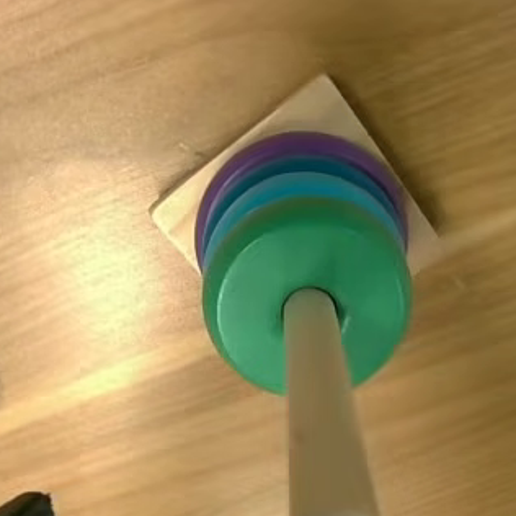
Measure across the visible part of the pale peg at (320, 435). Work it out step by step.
Physical size ≈ 1.3 cm
Edge pixels: (288, 437), (361, 434)
Size in pixels = √((361 − 288)² + (437 − 434)²) = 73 px
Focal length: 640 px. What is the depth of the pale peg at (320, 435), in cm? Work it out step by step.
Distance from the camera = focal length × physical size ÷ size in pixels = 640 × 1.3 ÷ 73 = 11.4 cm
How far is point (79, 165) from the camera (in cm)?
25.2
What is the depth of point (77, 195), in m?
0.256
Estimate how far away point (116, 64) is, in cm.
23.8
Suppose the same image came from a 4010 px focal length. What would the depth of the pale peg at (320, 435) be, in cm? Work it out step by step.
Distance from the camera = focal length × physical size ÷ size in pixels = 4010 × 1.3 ÷ 73 = 71.4 cm
